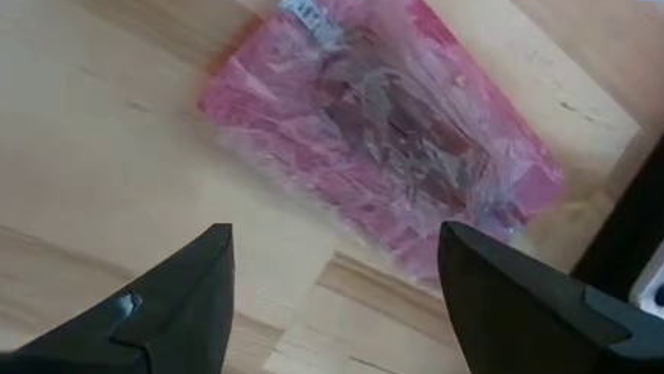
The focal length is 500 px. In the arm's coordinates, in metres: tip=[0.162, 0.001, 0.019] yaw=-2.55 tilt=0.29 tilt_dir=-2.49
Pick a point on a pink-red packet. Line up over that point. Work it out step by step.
Pink-red packet: pixel (383, 143)
Spot straight below the gripper: (306, 191)
Offset right in the picture ~ 0.023 m
Offset up in the picture ~ 0.012 m
Picture right, in the arm's axes = (cos(yaw), sin(yaw)) = (cos(-2.55), sin(-2.55)) = (-0.830, -0.558)
Picture up, in the arm's axes = (-sin(yaw), cos(yaw)) = (0.558, -0.830)
Move = offset right * picture right + offset up * picture up = 0.023 * (-0.830, -0.558) + 0.012 * (0.558, -0.830) = (-0.012, -0.023) m
Goal = tip + move = (0.162, 0.001) + (-0.012, -0.023) = (0.150, -0.022) m
Distance to move = sqrt((-0.012)**2 + (-0.023)**2) = 0.026 m
Lined up before moving (within 0.02 m)? 0.026 >= 0.02, so no
